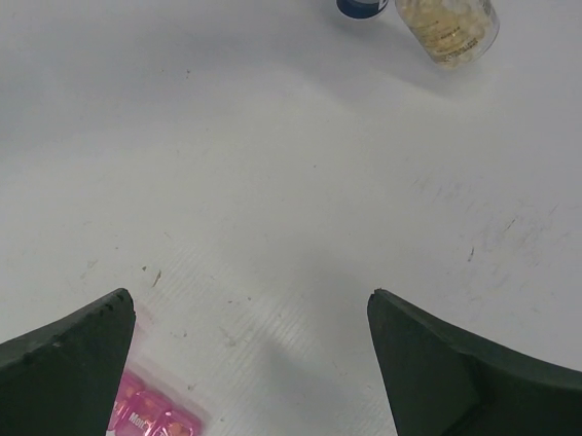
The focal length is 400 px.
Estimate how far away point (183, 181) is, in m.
0.379
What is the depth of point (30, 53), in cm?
45.4
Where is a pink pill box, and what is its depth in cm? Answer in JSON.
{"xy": [154, 427], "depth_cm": 30.4}
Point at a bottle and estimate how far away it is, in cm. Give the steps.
Location: (456, 31)
Endpoints: (413, 33), (497, 33)
Apparent size = 497 - 413 = 84 px
Actual size ≈ 6.7 cm
Depth = focal length * actual size / apparent size = 400 * 6.7 / 84 = 31.9 cm
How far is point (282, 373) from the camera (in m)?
0.320
